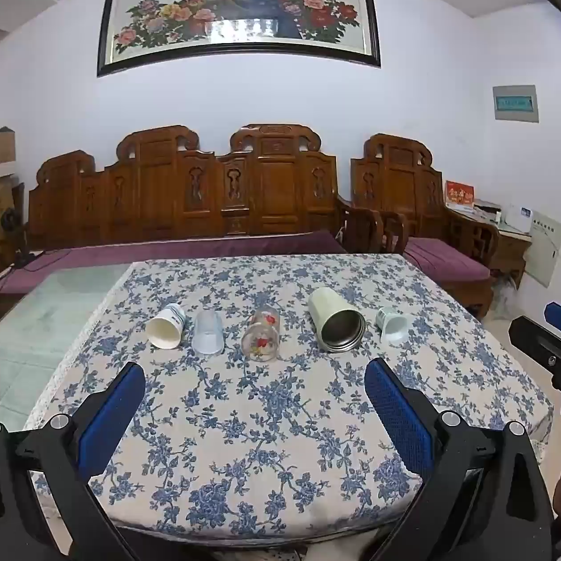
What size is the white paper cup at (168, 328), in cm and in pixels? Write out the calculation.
Physical size ≈ 6.9 cm
Edge pixels: (156, 314), (180, 342)
Size in the image = sqrt((180 - 156)^2 + (342 - 314)^2) = 37 px
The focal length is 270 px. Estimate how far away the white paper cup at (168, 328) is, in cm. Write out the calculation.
Distance from the camera = focal length * physical size / size in the image = 270 * 6.9 / 37 = 50.4 cm
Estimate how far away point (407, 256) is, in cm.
114.3
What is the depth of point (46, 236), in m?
1.478
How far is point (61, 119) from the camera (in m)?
1.251
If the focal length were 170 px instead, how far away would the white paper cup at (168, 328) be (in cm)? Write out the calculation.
Distance from the camera = focal length * physical size / size in the image = 170 * 6.9 / 37 = 31.7 cm
